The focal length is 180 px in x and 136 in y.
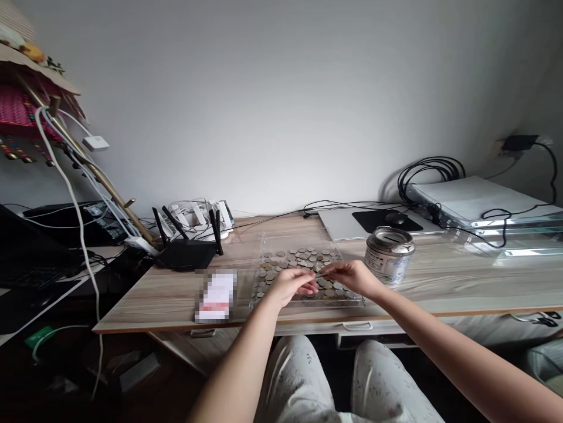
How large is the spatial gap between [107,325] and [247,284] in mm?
343

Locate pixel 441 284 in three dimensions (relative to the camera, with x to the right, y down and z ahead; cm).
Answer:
(37.0, 22.4, 44.4)

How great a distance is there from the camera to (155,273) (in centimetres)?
57.5

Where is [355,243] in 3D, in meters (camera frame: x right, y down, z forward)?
(0.223, 0.128, 0.563)

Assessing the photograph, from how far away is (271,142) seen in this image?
1.349 m

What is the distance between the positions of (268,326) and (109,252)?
91.2cm

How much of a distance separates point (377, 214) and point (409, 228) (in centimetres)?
11.8

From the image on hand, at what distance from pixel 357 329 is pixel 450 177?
0.919 m

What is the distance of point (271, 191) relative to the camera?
130.1cm

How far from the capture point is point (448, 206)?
0.673 metres

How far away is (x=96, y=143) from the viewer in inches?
22.11

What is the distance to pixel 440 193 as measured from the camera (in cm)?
74.5

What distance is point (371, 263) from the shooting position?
0.449 meters

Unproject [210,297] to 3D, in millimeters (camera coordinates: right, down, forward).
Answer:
(-177, 284, 455)

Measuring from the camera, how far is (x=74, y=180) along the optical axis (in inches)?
31.39

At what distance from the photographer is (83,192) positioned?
832 mm

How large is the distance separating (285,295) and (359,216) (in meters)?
0.531

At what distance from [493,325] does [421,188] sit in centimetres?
60.4
